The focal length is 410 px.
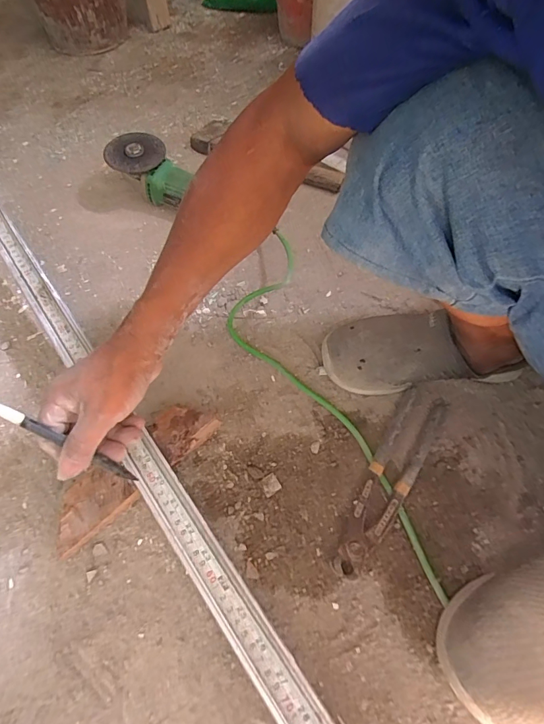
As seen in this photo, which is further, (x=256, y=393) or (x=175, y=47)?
(x=175, y=47)

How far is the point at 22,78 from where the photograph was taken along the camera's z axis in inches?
30.67

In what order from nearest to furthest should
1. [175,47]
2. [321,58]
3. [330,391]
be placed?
[321,58]
[330,391]
[175,47]

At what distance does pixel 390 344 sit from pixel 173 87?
0.74 metres

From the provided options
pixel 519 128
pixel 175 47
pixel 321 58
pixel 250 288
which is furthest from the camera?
pixel 175 47

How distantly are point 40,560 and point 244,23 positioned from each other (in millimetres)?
1247

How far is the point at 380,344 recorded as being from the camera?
0.52 meters

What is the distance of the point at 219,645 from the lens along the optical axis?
0.42 m

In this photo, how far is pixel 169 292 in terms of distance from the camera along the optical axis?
33.3 cm

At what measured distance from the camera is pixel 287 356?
55.3cm

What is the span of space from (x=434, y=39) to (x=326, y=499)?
42.5cm

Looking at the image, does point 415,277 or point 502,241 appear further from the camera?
point 415,277

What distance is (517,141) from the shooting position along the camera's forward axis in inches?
8.25

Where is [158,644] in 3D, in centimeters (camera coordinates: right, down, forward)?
(-10.8, 24.8, 41.4)

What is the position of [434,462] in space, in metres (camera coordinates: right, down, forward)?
(0.177, 0.102, 0.515)

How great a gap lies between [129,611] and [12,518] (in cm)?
15.2

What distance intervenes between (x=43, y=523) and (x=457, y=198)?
1.547 ft

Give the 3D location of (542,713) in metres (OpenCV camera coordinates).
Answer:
(0.206, 0.266, 0.408)

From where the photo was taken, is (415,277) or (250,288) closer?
(415,277)

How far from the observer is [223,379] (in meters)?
0.53

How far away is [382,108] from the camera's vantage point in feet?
0.76

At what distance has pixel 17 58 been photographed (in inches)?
31.91

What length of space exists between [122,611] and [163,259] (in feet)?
1.09
